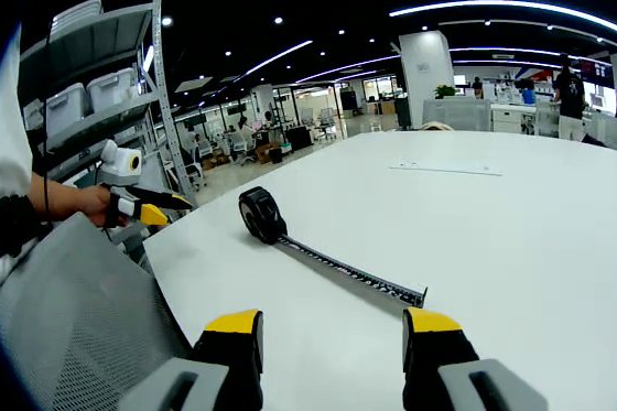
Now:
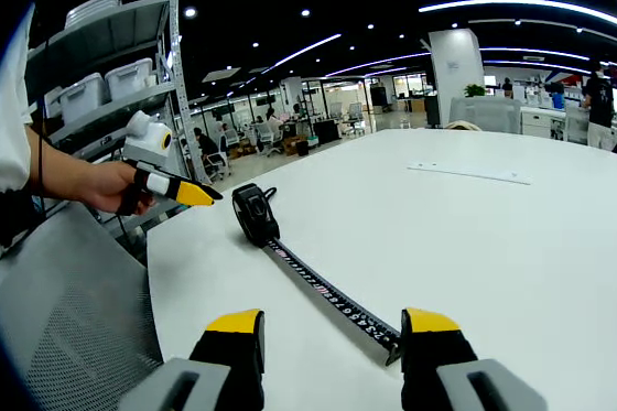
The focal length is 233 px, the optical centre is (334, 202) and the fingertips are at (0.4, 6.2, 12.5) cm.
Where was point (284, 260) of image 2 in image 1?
[300, 253]
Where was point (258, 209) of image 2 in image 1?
[269, 209]
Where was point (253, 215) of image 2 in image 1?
[264, 214]
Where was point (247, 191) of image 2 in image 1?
[256, 193]
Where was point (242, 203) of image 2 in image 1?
[252, 204]
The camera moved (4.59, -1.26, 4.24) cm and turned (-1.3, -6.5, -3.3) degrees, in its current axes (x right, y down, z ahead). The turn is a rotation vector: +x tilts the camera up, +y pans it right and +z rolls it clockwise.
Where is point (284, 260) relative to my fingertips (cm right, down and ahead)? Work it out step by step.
In image 1: (300, 253)
Lens distortion: small
With the camera's turn undone = (300, 253) rotated by (1.3, 6.5, 3.3) degrees = (324, 246)
Disparity in x = 324 - 284 = 40 px
Pixels from centre = 324 - 334 = -10 px
Depth = (focal length * move right - pixels from centre * move ahead) / disparity = (233 * 4.59 - (-10) * 4.24) / 40 = (1069.47 - (-42.4)) / 40 = 1111.87 / 40 = 27.8 cm
Right of the camera ≈ -6.1 cm
Down from the camera ≈ 7.2 cm
Offset = (right, down, depth) - fingertips = (-6.1, 7.2, 27.8) - (0.4, 6.2, 12.5) = (-6.5, 1.0, 15.3) cm
Would closing now pinch that exact spot? no
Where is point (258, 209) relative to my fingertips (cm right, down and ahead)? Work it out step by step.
In image 1: (269, 209)
Lens distortion: small
With the camera's turn undone = (269, 209) rotated by (1.3, 6.5, 3.3) degrees = (297, 201)
Disparity in x = 297 - 258 = 39 px
Pixels from centre = 297 - 334 = -37 px
Depth = (focal length * move right - pixels from centre * move ahead) / disparity = (233 * 4.59 - (-37) * 4.24) / 39 = (1069.47 - (-156.88)) / 39 = 1226.35 / 39 = 31.4 cm
Right of the camera ≈ -10.6 cm
Down from the camera ≈ 1.1 cm
Offset = (right, down, depth) - fingertips = (-10.6, 1.1, 31.4) - (0.4, 6.2, 12.5) = (-11.0, -5.1, 18.9) cm
Would closing now pinch that exact spot? no
